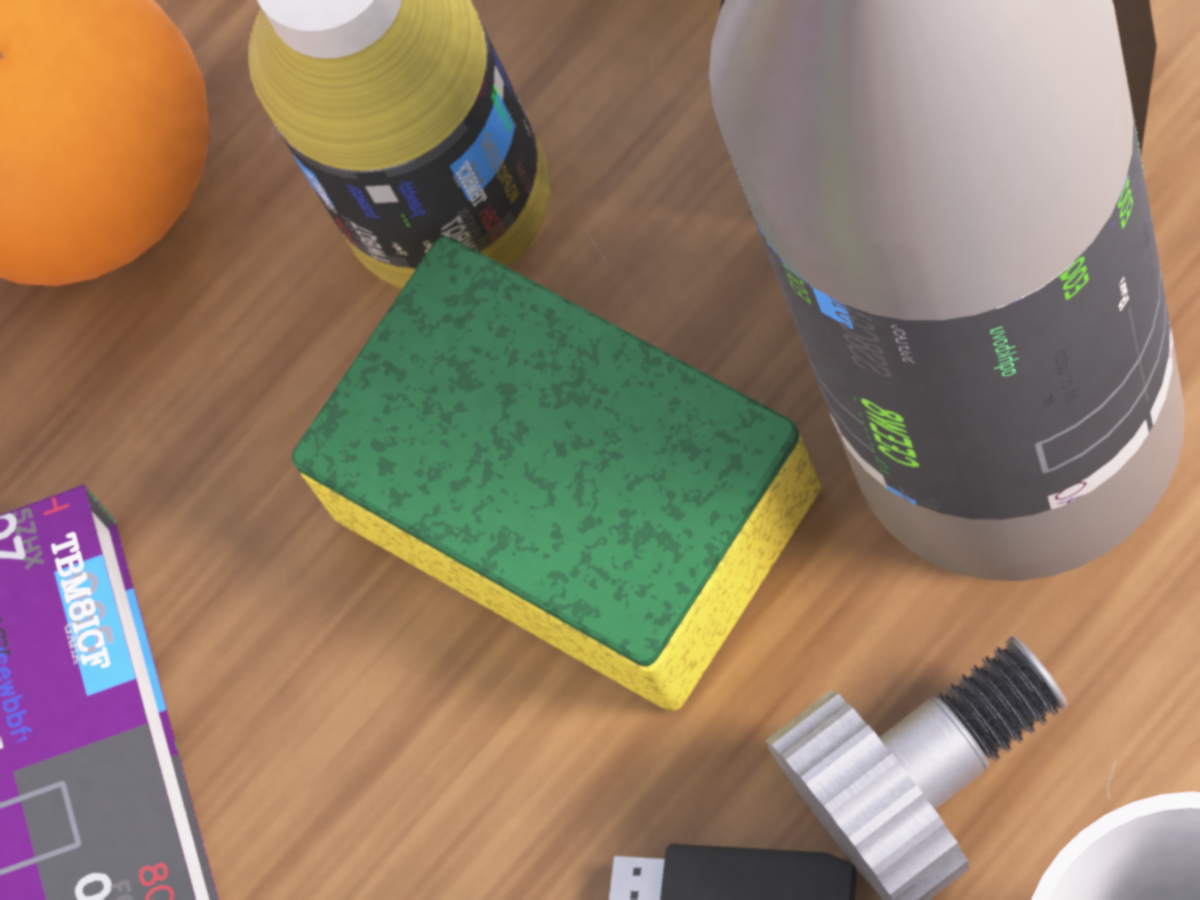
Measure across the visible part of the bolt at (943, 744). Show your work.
True size: about 5.8 cm
Endpoints: (830, 833), (1044, 667)
Apparent size = sqrt((1044 - 830)^2 + (833 - 667)^2) = 271 px
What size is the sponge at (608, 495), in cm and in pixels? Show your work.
True size: about 10.3 cm
Endpoints: (359, 353), (760, 582)
Apparent size = sqrt((760 - 359)^2 + (582 - 353)^2) = 462 px
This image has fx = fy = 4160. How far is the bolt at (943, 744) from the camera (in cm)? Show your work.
Distance from the camera = focal length * true size / apparent size = 4160 * 5.8 / 271 = 89.0 cm
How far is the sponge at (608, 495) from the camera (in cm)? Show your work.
Distance from the camera = focal length * true size / apparent size = 4160 * 10.3 / 462 = 92.7 cm
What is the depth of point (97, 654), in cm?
93.4
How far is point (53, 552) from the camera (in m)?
0.945
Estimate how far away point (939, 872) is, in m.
0.875
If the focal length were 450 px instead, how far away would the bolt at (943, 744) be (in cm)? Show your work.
Distance from the camera = focal length * true size / apparent size = 450 * 5.8 / 271 = 9.6 cm
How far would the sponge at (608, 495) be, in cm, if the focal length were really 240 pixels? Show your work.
Distance from the camera = focal length * true size / apparent size = 240 * 10.3 / 462 = 5.4 cm
